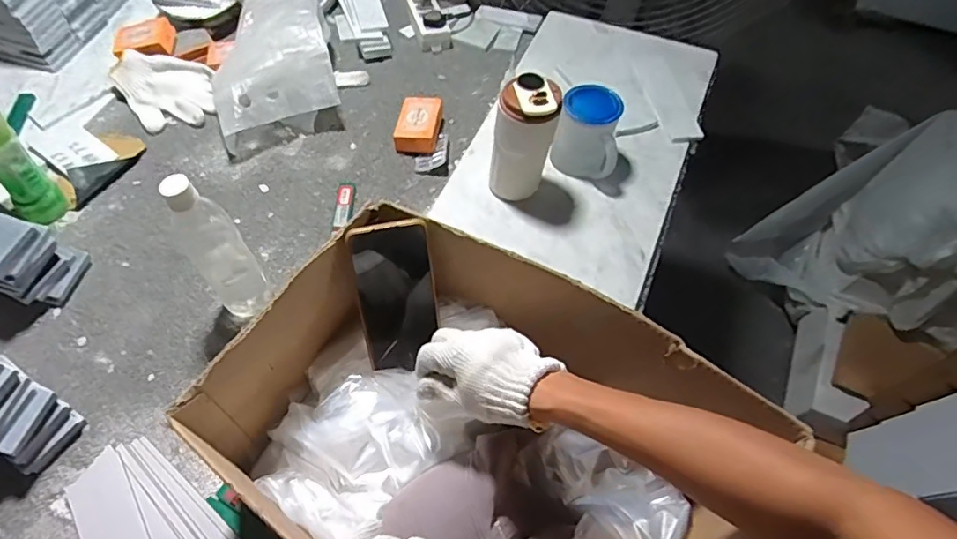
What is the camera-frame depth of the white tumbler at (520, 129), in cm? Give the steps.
Opposite edges: (535, 71), (511, 202)
Real size across the view ≈ 17.9 cm
Size in pixels = √((535 − 511)² + (202 − 71)²) = 133 px
Focal length ≈ 530 px
Depth = focal length × real size ÷ size in pixels = 530 × 17.9 ÷ 133 = 71.3 cm
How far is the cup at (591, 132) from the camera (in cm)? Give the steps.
Opposite edges: (588, 84), (588, 181)
Real size across the view ≈ 14.0 cm
Size in pixels = 181 − 84 = 97 px
Depth = focal length × real size ÷ size in pixels = 530 × 14.0 ÷ 97 = 76.5 cm
